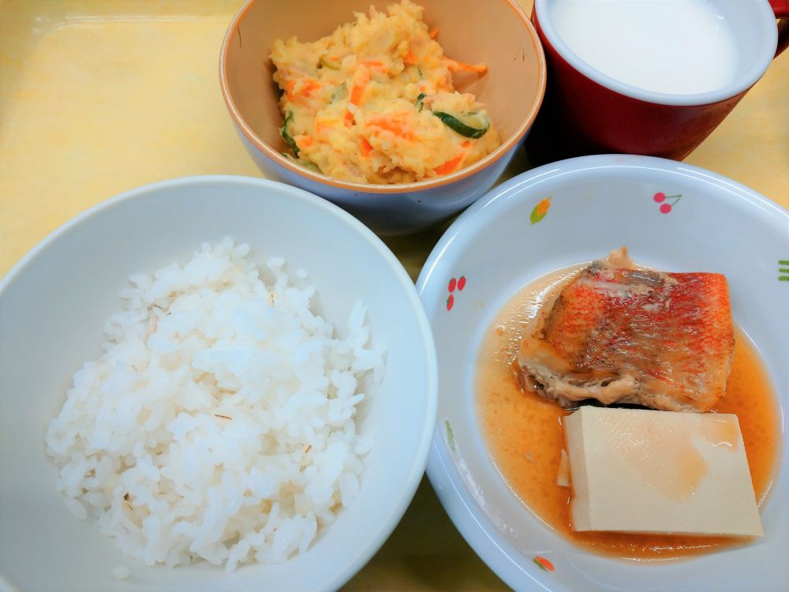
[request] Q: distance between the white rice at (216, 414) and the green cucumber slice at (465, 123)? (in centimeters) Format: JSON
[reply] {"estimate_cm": 12.6}
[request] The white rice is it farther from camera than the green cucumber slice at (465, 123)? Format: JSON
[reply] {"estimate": false}
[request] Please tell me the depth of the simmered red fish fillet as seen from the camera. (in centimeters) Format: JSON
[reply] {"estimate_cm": 23.8}
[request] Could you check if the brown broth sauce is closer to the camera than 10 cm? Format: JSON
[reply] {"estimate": false}
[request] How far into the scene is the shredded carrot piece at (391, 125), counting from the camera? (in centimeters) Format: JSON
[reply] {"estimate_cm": 23.9}
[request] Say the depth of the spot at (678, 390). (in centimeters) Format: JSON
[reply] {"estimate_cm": 23.4}
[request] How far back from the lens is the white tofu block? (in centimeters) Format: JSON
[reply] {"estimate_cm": 22.3}
